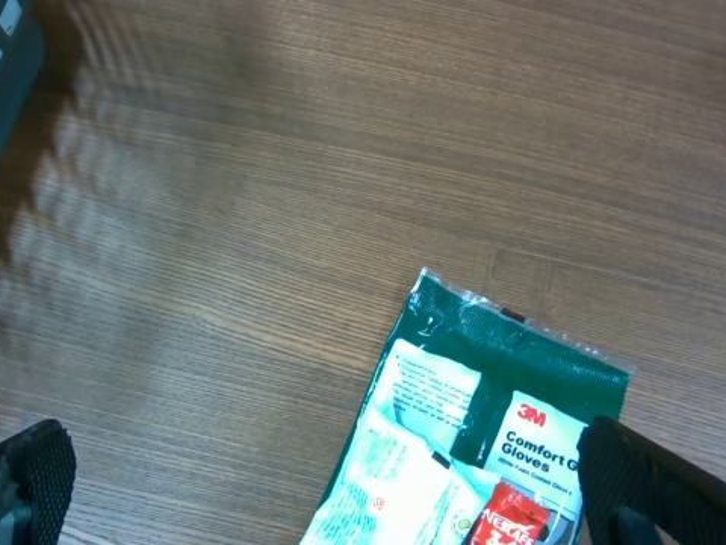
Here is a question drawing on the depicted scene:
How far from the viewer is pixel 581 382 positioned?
0.955 feet

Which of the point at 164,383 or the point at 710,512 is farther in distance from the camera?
the point at 164,383

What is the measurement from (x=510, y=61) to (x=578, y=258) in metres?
0.146

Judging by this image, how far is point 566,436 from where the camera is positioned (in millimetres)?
275

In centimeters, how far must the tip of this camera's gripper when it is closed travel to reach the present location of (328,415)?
19.1

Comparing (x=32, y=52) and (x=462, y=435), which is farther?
(x=32, y=52)

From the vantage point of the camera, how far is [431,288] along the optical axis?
29.7 centimetres

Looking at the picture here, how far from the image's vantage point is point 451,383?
0.914 ft

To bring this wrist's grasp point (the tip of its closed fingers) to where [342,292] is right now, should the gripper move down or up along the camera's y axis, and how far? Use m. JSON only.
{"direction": "up", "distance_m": 0.022}

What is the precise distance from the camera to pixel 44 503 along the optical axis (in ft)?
0.271

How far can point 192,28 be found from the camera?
33.2cm

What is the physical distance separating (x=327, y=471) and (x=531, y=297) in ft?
0.525

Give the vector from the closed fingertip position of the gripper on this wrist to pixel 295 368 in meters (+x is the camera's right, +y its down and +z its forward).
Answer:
(-0.032, 0.022, 0.189)

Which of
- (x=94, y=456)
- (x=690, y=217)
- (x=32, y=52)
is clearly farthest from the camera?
(x=690, y=217)

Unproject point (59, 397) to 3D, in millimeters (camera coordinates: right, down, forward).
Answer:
(-172, 71, 265)

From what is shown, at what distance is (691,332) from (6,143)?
0.447 m

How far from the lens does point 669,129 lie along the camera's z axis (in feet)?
1.144

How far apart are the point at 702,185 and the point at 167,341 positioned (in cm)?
35.9

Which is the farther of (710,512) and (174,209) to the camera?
(174,209)

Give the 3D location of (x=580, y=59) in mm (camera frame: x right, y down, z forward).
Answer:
(153, -150, 356)

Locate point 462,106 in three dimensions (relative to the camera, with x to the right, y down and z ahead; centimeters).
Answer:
(6.6, -11.2, 33.7)

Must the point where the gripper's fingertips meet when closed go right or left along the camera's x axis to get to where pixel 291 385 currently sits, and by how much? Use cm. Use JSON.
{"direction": "left", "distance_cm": 3.4}

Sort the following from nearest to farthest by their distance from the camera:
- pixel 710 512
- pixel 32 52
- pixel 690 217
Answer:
pixel 710 512, pixel 32 52, pixel 690 217

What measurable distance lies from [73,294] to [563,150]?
0.325m

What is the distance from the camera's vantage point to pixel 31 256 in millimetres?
282

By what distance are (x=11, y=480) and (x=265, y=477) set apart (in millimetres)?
210

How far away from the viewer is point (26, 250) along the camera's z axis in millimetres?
283
